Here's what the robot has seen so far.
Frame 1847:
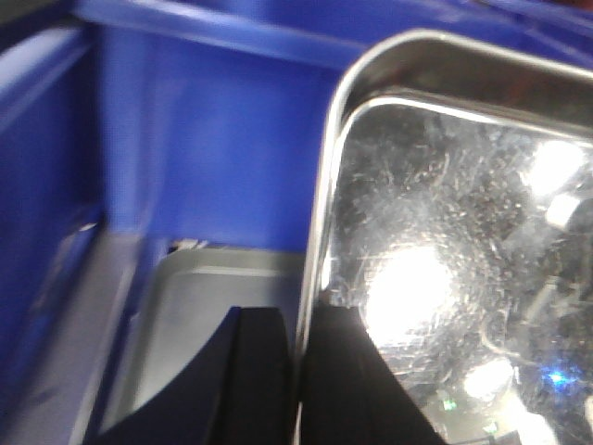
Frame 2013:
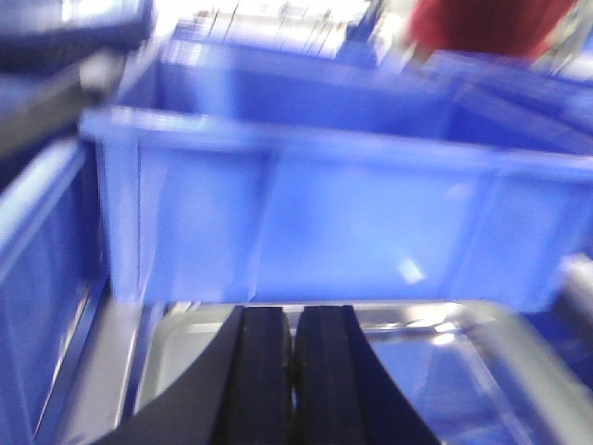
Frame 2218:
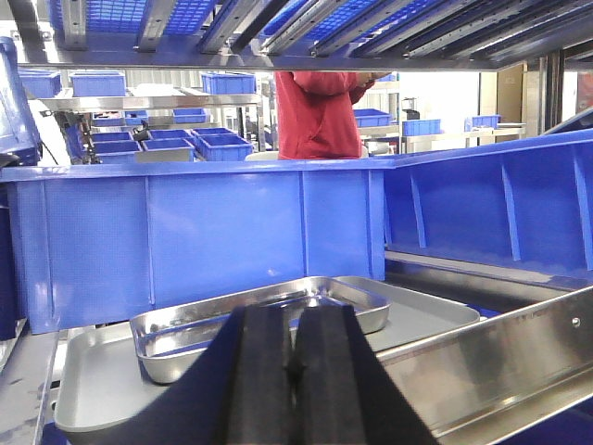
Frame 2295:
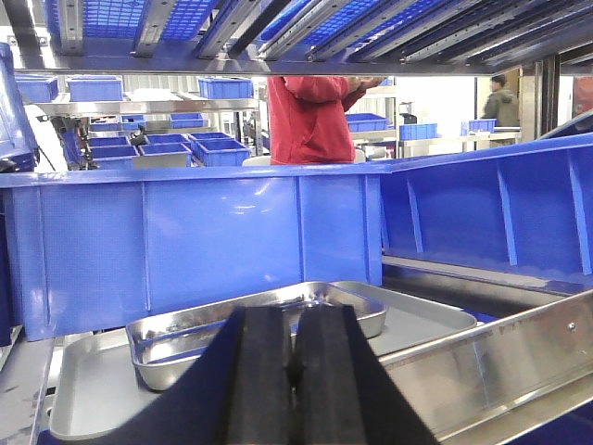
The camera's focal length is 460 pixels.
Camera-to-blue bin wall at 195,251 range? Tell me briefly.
Maybe 22.0 in.
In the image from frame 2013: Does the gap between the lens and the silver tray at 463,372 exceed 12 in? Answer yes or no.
Yes.
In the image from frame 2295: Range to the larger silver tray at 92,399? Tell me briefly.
It's about 14.6 in away.
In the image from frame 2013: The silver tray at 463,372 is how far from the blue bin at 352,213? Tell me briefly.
Roughly 6.7 in in a straight line.
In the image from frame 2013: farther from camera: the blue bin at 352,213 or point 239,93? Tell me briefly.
I'd go with point 239,93.
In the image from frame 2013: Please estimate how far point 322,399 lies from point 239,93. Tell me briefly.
roughly 25.4 in
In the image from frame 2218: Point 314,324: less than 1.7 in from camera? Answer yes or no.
No.
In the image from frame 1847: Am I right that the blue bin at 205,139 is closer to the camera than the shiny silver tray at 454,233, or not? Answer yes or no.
No.
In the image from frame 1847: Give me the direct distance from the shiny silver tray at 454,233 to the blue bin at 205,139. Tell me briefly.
Close to 7.7 in.
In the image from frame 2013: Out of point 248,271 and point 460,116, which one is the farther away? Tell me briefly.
I'd go with point 460,116.
